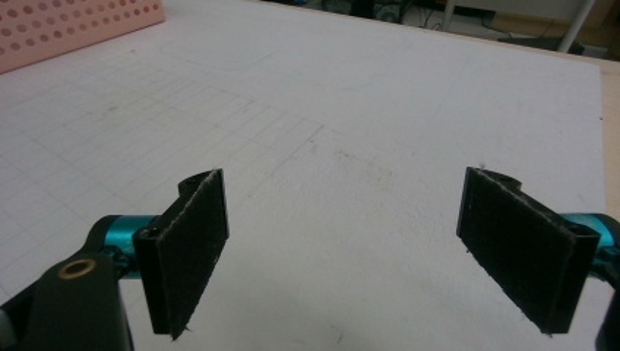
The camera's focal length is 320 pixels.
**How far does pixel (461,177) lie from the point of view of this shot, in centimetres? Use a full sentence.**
Measured from the camera, pixel (461,177) is 21.8 cm away.

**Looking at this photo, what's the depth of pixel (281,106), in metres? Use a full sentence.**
The camera sees pixel (281,106) at a depth of 0.292 m.

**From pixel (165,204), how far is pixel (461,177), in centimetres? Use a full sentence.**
Pixel (165,204) and pixel (461,177) sit about 19.9 cm from each other.

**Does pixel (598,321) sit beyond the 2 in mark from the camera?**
yes

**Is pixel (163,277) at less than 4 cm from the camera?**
no

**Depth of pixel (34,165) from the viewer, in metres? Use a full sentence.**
The estimated depth of pixel (34,165) from the camera is 0.238 m.

